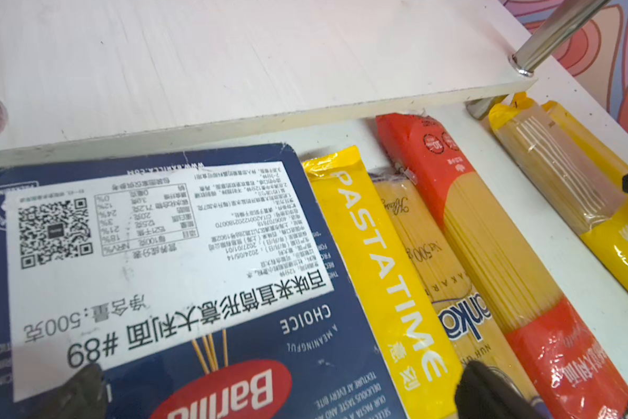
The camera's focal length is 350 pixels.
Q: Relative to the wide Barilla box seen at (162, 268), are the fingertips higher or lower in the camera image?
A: lower
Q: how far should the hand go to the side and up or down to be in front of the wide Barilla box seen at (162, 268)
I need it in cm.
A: 4.4 cm to the left / 0.2 cm up
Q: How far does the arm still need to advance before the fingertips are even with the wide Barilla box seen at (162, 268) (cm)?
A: about 4.3 cm
